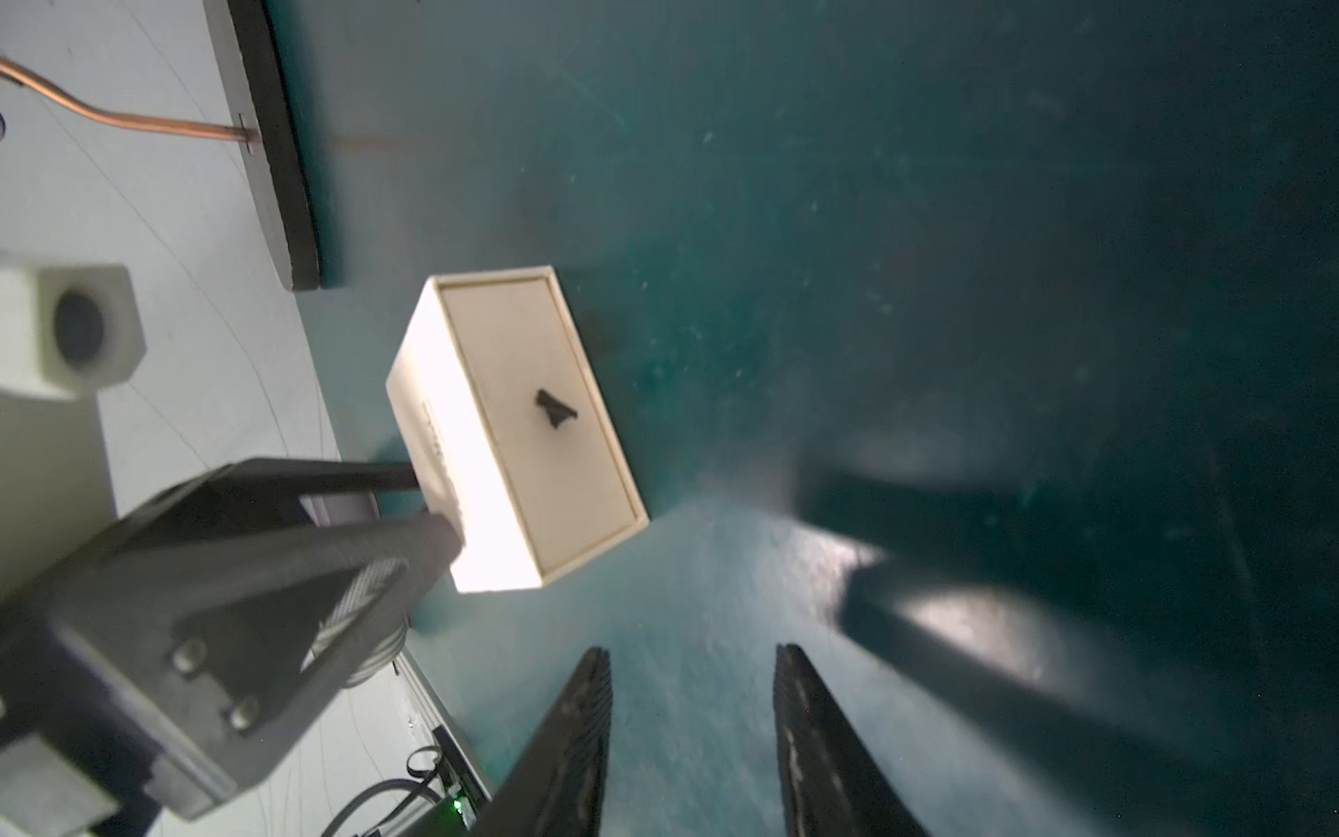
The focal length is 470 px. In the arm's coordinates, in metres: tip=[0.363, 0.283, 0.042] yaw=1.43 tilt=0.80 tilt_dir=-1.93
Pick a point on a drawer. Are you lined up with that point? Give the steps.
Drawer: at (518, 463)
Going straight down, the gripper lands at: (766, 604)
Gap right in the image ≈ -0.062 m
Gap up in the image ≈ 0.026 m
Image right, in the arm's axes = (cos(yaw), sin(yaw)) = (cos(1.43), sin(1.43)) = (0.140, 0.990)
Image up, in the arm's axes = (-sin(yaw), cos(yaw)) = (-0.990, 0.140)
Move = gap right · image right + gap up · image up = -0.062 · (0.140, 0.990) + 0.026 · (-0.990, 0.140) = (-0.034, -0.058) m
Target = tip + move = (0.363, 0.283) + (-0.034, -0.058) = (0.329, 0.225) m
Distance to move = √((-0.034)² + (-0.058)²) = 0.067 m
Lined up (within 0.02 m)? 0.067 ≥ 0.02, so no
